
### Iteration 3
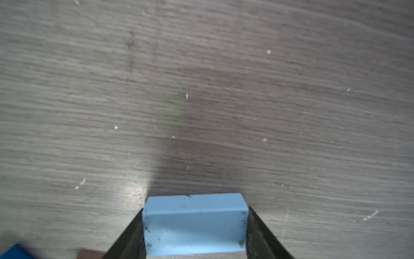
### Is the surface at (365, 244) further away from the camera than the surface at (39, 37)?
Yes.


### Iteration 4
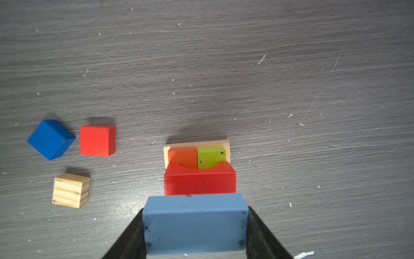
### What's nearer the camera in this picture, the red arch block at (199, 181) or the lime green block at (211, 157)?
The red arch block.

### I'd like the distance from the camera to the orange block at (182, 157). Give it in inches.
5.8 inches.

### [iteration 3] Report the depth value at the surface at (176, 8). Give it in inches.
2.9 inches.

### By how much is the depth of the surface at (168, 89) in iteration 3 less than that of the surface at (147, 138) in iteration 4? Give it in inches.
3.6 inches.

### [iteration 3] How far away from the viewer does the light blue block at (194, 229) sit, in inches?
3.0 inches.

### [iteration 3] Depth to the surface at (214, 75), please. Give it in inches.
3.2 inches.

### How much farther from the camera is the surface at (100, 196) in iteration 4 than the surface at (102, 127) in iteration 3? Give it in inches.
3.8 inches.

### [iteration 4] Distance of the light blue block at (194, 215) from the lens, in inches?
2.8 inches.

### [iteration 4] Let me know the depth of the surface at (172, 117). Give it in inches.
6.8 inches.

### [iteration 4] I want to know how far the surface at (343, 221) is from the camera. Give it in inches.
7.5 inches.

